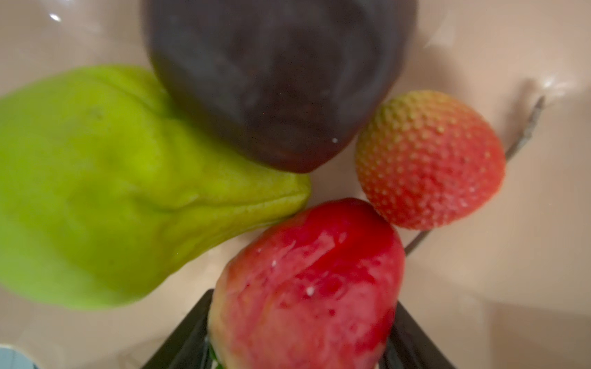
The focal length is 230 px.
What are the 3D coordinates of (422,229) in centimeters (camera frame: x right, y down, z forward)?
(3.8, 1.3, 7.1)

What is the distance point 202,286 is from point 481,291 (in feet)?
0.389

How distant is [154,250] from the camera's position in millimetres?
58

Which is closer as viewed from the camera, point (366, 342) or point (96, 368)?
point (366, 342)

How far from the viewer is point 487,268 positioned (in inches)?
3.39

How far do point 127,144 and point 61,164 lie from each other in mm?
12

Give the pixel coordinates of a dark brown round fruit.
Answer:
(277, 68)

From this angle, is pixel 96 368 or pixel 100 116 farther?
pixel 96 368

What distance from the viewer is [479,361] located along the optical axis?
85 mm

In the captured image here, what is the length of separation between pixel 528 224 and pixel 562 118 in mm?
32

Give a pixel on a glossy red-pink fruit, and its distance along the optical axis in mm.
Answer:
(306, 295), 62 mm

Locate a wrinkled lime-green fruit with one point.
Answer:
(89,186)

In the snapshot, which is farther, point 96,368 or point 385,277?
point 96,368

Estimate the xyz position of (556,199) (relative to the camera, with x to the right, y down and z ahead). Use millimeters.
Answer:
(79, 4, 71)

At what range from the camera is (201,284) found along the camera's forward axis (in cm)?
11.7

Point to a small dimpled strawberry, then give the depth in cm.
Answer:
(429, 158), 6.0 cm

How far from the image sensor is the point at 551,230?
0.074 m

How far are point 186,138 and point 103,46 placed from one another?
5.5 centimetres

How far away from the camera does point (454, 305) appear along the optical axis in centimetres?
9.2

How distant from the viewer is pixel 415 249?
0.322ft

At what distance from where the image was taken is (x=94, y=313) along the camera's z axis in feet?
0.333
